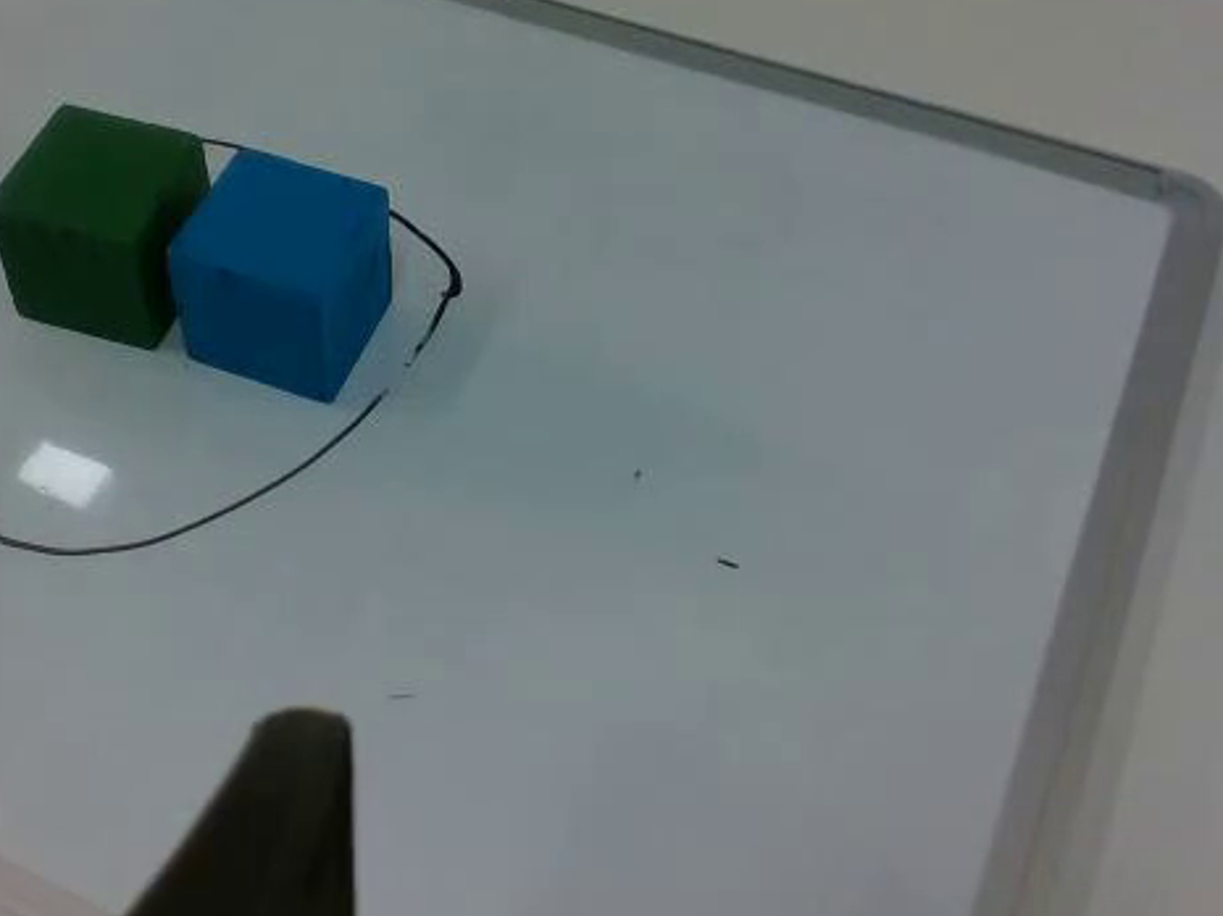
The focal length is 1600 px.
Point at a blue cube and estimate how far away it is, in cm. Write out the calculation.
Pixel: (280, 269)
Edge pixels: (247, 375), (313, 169)
Span in the image = √((313 − 247)² + (375 − 169)²) = 216 px
Physical span ≈ 6.5 cm
Depth = focal length × physical span ÷ span in the image = 1600 × 6.5 ÷ 216 = 48.1 cm
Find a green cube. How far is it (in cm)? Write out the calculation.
Pixel: (88, 211)
Edge pixels: (64, 325), (117, 116)
Span in the image = √((117 − 64)² + (325 − 116)²) = 216 px
Physical span ≈ 6.7 cm
Depth = focal length × physical span ÷ span in the image = 1600 × 6.7 ÷ 216 = 49.6 cm
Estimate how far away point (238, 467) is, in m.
0.472
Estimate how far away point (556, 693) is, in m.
0.422
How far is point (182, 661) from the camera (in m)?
0.430
